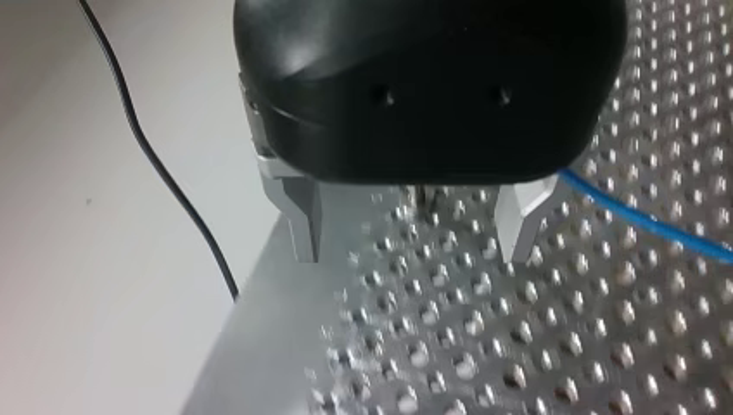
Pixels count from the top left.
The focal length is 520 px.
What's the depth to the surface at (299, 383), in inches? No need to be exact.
9

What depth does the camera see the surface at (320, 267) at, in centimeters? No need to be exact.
26

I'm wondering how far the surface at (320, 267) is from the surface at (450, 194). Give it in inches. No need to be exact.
3

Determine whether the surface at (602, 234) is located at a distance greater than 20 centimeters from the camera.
yes

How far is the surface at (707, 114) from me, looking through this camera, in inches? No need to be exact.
11

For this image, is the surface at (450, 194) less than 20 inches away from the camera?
yes

